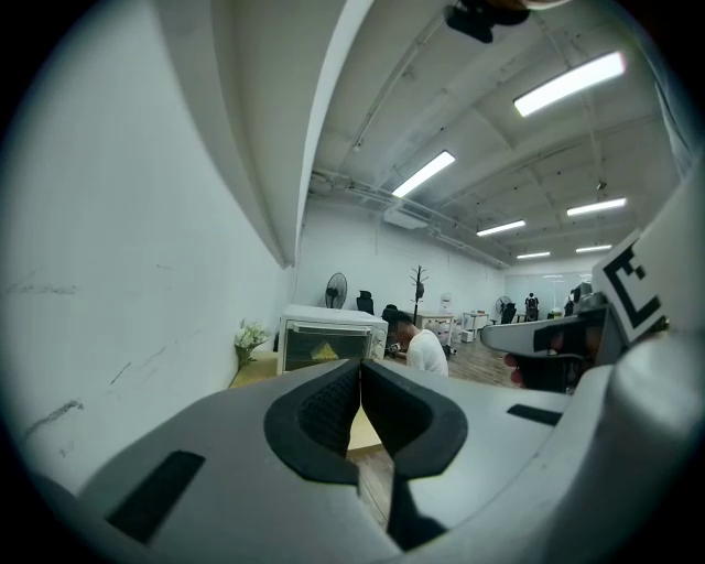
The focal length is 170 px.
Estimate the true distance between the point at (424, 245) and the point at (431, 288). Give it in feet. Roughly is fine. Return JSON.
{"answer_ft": 4}
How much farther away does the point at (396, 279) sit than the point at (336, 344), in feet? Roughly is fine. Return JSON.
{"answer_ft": 11}
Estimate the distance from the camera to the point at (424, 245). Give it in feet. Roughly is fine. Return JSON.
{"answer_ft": 15}
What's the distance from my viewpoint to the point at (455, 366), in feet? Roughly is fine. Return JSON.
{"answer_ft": 8}
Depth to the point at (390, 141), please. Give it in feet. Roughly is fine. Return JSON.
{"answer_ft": 6}
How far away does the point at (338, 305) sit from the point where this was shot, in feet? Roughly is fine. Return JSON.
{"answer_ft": 11}
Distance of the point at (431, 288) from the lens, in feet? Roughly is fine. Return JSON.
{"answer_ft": 15}
